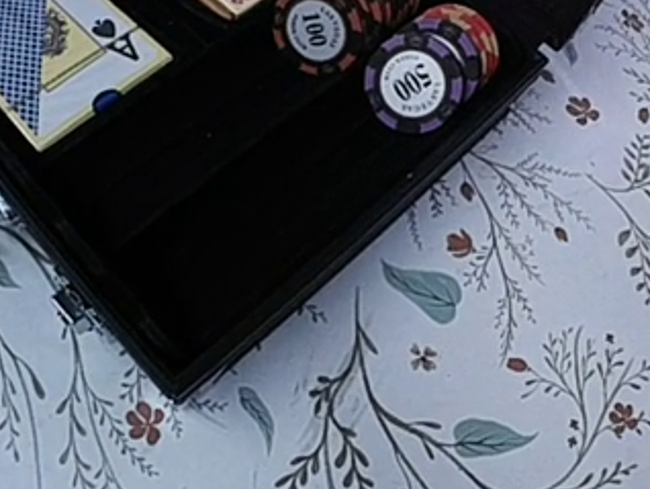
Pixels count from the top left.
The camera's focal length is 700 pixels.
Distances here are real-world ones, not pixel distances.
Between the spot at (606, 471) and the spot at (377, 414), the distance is 95 millimetres.
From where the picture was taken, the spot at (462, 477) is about 238 millimetres away.
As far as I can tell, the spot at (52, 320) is 238 millimetres from the camera.
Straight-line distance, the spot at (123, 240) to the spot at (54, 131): 51 millimetres.
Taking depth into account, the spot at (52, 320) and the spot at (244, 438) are 82 millimetres apart.
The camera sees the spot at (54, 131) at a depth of 240 millimetres.
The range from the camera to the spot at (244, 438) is 232 millimetres.
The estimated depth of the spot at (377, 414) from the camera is 243 millimetres.
